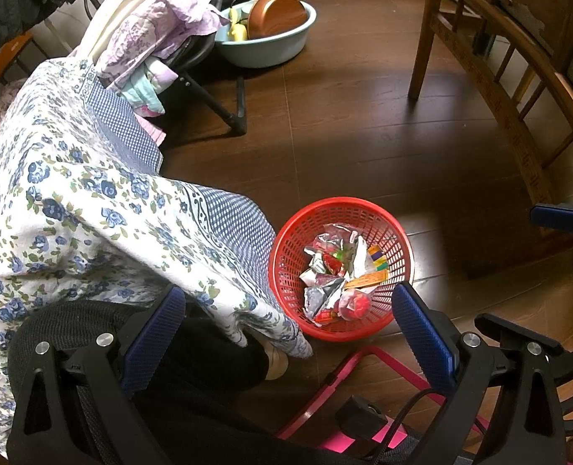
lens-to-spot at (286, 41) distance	618 millimeters
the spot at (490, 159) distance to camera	519 millimeters
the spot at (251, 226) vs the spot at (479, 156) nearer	The spot at (251, 226)
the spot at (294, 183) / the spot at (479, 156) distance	515 millimeters
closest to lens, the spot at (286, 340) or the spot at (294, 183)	The spot at (286, 340)
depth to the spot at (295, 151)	629 millimeters
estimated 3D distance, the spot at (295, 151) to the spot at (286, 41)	366 millimeters
